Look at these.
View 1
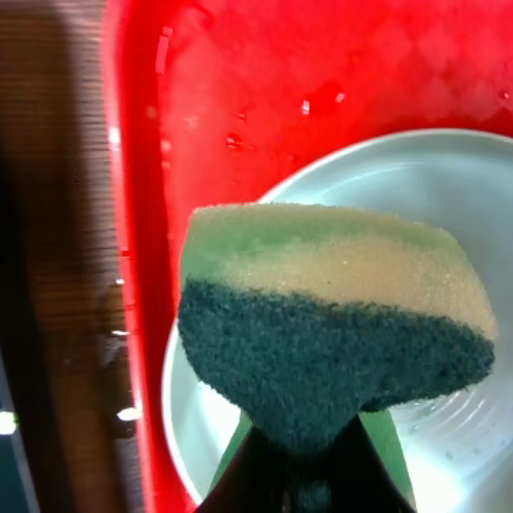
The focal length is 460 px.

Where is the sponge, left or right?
right
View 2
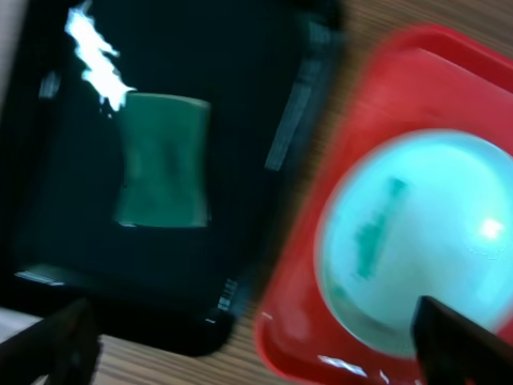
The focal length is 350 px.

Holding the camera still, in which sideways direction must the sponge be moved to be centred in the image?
right
